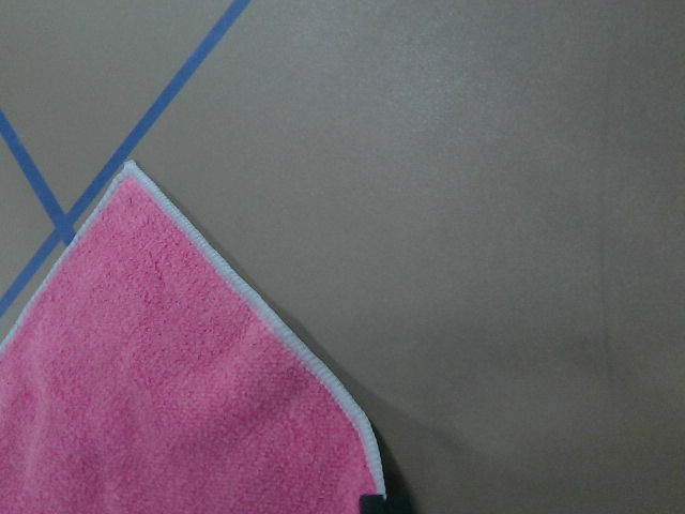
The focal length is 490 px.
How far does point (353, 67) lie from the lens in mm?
224

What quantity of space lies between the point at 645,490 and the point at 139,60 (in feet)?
1.030

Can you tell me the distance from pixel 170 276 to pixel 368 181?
108 mm

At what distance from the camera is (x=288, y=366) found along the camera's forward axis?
0.204 m

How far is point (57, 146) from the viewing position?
1.002 ft

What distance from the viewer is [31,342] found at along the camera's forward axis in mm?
275

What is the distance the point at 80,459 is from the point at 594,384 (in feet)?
0.764

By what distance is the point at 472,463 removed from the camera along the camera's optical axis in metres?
0.172

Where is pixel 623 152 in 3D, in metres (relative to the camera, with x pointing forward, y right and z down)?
(0.171, 0.097, -0.036)

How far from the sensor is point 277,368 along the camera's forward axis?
205 mm

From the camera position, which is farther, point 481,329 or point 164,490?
point 164,490

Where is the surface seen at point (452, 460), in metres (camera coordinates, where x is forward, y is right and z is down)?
(0.175, 0.039, 0.073)

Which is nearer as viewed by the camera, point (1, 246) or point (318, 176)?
point (318, 176)

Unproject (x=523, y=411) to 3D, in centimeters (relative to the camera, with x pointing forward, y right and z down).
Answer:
(16.9, 6.2, 5.3)

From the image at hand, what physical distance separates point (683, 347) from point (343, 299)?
0.387 ft

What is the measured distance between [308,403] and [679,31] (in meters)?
0.191

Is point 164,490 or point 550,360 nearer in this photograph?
point 550,360

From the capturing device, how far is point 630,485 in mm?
152

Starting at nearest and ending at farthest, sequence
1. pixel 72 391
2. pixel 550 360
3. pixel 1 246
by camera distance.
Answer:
pixel 550 360
pixel 72 391
pixel 1 246

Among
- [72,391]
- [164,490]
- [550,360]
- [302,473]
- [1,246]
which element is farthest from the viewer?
[1,246]

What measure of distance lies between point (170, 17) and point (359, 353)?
0.224 meters

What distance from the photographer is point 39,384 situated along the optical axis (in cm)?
26.3

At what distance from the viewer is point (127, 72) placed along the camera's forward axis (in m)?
0.291
